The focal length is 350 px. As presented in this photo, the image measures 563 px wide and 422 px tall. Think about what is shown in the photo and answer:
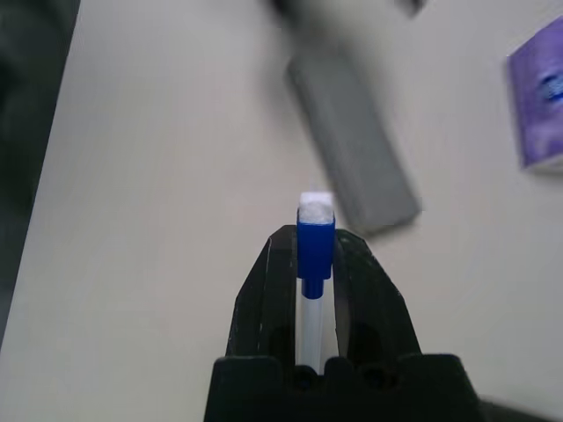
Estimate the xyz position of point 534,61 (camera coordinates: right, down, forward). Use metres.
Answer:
(0.232, -0.134, 0.310)

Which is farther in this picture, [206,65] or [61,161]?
[206,65]

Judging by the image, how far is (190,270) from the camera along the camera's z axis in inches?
9.50

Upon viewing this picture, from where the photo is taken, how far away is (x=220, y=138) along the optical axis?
27.0cm

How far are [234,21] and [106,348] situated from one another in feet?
0.896

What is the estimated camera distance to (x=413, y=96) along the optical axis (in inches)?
12.46

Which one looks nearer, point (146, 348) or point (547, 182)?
point (146, 348)

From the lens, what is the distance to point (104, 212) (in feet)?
0.784

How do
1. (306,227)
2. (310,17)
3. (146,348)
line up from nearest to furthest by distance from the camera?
(306,227) < (146,348) < (310,17)

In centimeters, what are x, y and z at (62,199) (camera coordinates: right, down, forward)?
(-14.6, -0.7, 23.6)

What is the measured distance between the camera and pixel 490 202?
0.995 ft

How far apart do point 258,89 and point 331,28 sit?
0.098 meters

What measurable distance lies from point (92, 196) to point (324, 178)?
17.1cm

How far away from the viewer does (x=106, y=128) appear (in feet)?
0.831

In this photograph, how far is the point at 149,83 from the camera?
0.882ft

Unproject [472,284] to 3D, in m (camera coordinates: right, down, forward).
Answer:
(0.159, 0.061, 0.280)

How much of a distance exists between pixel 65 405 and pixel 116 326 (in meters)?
0.051

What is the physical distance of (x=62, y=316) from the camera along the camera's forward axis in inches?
8.60

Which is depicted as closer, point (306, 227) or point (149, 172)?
point (306, 227)

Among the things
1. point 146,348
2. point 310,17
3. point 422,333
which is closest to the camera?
point 146,348

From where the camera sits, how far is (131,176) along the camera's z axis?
0.249 metres

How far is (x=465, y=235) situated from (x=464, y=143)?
8.6 cm

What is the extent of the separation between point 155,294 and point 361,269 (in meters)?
0.176
